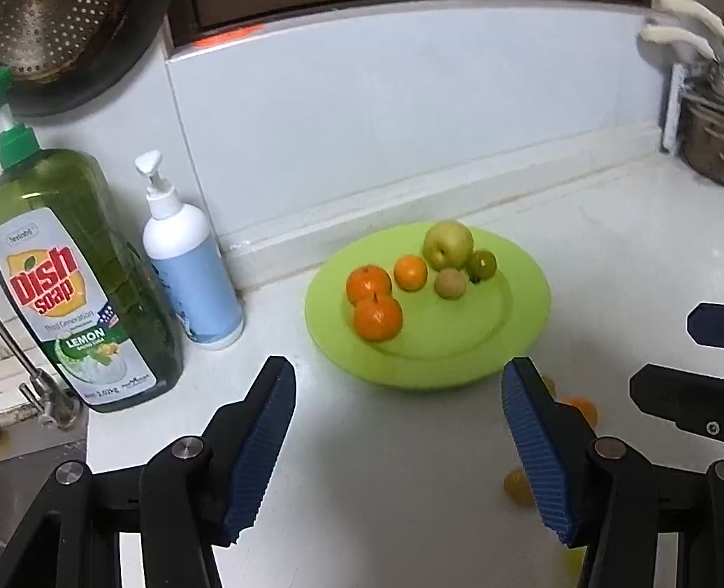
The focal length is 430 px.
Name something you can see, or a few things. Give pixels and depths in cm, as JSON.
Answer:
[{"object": "white pump bottle", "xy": [193, 263], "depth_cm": 32.6}, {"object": "lime-green plate", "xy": [501, 340], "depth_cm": 33.4}, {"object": "green dish soap bottle", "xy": [75, 277], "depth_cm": 25.8}]

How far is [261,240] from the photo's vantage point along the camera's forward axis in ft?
1.460

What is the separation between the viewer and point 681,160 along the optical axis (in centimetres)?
56.6

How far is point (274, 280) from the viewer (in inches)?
18.16

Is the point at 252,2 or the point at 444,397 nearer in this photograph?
the point at 444,397

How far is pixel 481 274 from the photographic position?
397 mm

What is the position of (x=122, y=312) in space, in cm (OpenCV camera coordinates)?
(-18.5, 1.7, 29.5)

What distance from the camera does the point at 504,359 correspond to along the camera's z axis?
314 millimetres

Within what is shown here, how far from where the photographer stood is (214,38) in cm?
33.8

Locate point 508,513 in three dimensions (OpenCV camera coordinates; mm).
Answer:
(90, 142, 237)

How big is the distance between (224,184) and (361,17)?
21.1cm

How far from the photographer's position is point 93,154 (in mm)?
324

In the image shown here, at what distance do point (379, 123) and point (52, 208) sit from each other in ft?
1.050

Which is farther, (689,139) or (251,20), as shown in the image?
(689,139)

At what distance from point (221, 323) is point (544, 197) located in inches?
16.79

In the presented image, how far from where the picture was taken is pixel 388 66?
385mm

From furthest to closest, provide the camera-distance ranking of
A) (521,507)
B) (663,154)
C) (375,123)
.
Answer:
(663,154) → (375,123) → (521,507)

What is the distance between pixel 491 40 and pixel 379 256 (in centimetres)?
27.6
